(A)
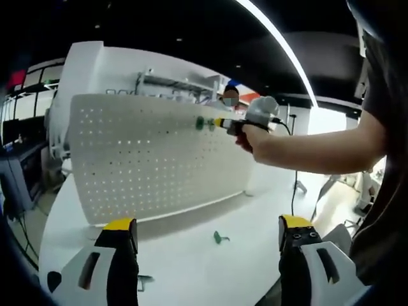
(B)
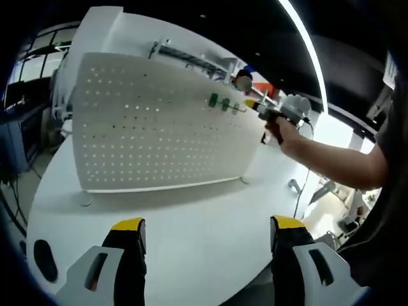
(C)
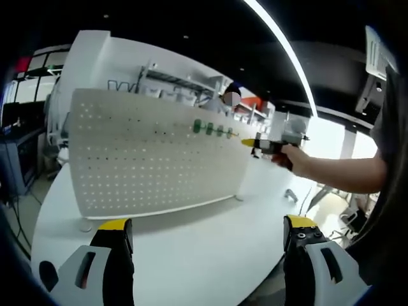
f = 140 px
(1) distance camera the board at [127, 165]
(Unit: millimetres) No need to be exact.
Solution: 318
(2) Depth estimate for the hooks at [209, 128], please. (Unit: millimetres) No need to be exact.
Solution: 446
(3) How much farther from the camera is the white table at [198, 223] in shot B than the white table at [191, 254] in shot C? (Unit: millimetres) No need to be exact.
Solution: 57
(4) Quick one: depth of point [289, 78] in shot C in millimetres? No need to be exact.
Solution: 2566
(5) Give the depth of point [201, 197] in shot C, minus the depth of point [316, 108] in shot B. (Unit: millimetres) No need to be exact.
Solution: -3266
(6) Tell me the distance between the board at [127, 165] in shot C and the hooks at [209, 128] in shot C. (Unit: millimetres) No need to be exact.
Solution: 280
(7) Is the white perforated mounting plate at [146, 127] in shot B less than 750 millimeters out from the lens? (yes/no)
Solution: Yes.
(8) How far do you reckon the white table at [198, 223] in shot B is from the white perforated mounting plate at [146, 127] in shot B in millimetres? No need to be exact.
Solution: 294
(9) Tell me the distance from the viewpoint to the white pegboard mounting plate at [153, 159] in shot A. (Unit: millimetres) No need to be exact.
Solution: 348
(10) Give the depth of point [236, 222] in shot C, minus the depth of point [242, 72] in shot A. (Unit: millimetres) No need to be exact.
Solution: -2573
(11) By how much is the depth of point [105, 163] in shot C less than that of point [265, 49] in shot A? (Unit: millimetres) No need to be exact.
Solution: 1602
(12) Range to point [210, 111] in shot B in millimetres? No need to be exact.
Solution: 389
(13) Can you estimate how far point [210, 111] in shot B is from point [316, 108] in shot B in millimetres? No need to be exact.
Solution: 5832
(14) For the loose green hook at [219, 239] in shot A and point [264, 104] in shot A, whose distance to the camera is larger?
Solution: loose green hook at [219, 239] in shot A
